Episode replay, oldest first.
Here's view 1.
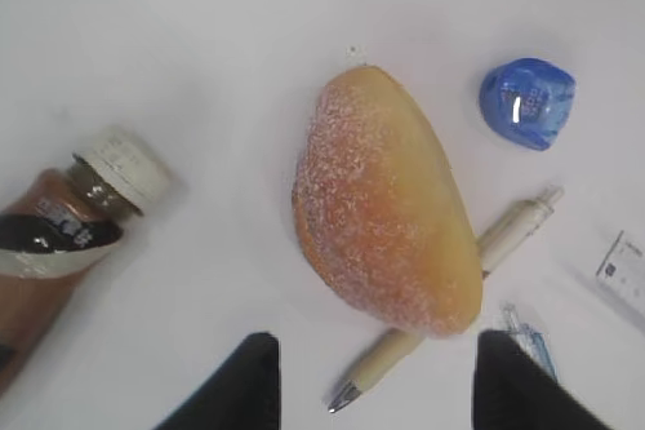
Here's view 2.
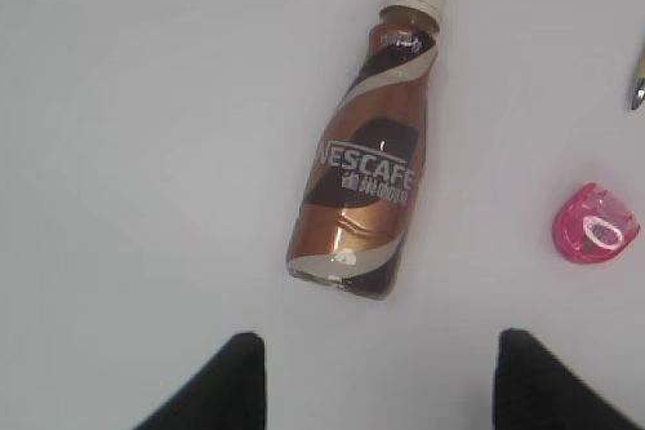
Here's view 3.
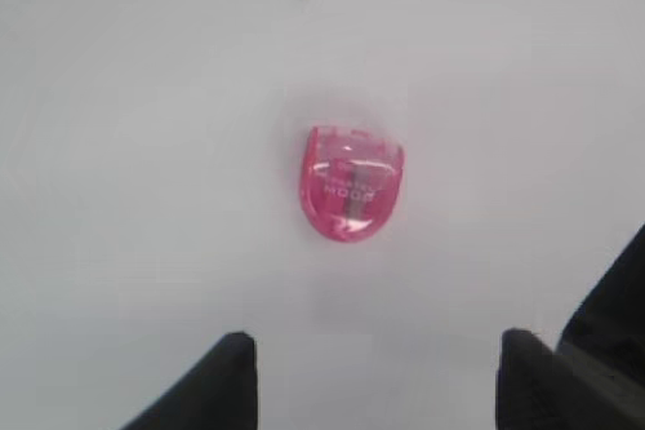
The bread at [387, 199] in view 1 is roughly 68 mm across.
